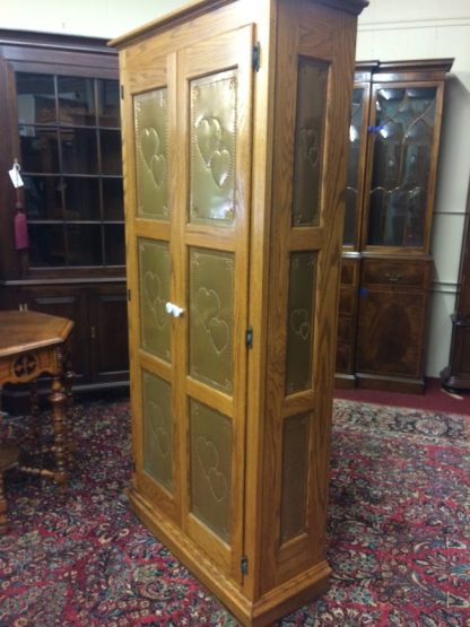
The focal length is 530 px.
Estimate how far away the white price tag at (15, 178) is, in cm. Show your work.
Edges: (13, 166), (22, 187)
Actual span: about 13.1 cm
Span in the image = sqrt((22 - 13)^2 + (187 - 166)^2) = 23 px
Distance from the camera = focal length * actual span / span in the image = 530 * 13.1 / 23 = 301.9 cm
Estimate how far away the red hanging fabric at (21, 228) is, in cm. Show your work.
Edges: (19, 207), (22, 251)
Actual span: about 26.3 cm
Span in the image = sqrt((22 - 19)^2 + (251 - 207)^2) = 44 px
Distance from the camera = focal length * actual span / span in the image = 530 * 26.3 / 44 = 316.8 cm
